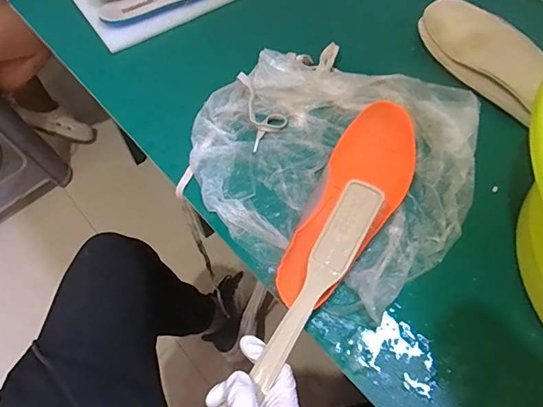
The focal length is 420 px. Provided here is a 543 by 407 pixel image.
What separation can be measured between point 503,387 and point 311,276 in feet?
0.612

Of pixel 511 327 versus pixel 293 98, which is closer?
pixel 511 327

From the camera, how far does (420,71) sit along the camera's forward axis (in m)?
0.552

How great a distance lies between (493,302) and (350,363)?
0.488ft

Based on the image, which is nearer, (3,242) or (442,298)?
(442,298)

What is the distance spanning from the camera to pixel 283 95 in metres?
0.520

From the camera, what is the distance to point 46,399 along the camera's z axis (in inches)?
19.90

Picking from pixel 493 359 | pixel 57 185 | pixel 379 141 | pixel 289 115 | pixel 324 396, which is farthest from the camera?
pixel 57 185

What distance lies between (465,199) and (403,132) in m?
0.098

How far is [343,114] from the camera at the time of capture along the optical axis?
20.26 inches

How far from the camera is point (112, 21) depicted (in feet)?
1.955

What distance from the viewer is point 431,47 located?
555 mm

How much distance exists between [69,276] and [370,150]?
0.455m

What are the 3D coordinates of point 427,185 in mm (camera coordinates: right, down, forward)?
(169, -19, 454)

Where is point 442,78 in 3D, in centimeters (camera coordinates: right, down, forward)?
(22.1, -16.2, 53.8)

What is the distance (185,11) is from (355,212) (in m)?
0.422

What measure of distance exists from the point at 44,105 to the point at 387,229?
1.185m

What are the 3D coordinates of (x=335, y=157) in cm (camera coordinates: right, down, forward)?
(7.0, -5.1, 46.2)

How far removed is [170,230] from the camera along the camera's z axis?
1285 mm

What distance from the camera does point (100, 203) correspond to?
1374 mm

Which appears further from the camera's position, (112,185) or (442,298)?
(112,185)

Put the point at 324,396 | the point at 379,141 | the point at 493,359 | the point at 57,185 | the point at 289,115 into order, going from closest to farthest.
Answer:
the point at 493,359 < the point at 379,141 < the point at 289,115 < the point at 324,396 < the point at 57,185

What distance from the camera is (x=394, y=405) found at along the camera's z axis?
0.354m
